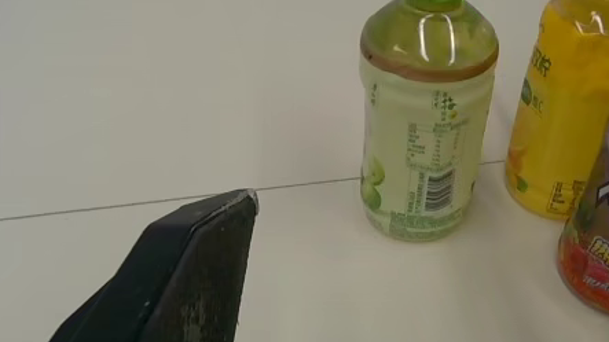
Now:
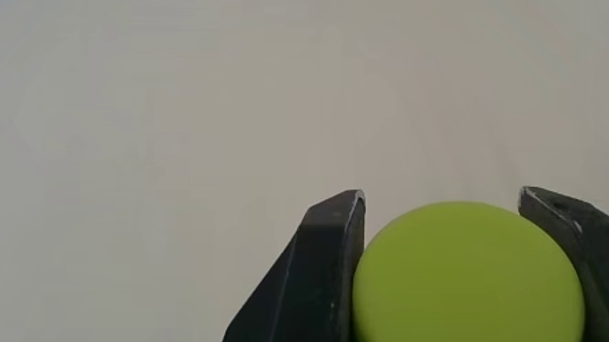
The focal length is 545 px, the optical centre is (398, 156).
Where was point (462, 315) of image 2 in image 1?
out of view
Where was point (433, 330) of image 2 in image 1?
out of view
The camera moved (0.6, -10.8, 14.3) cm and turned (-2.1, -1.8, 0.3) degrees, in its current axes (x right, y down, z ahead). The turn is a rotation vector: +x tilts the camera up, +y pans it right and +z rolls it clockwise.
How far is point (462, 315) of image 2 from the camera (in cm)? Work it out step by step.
Same point in image 1: out of view, so can't triangulate
Depth by eye ≈ 6.8 cm
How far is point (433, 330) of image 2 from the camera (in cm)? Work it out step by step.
Same point in image 1: out of view, so can't triangulate
Depth by eye ≈ 6.6 cm
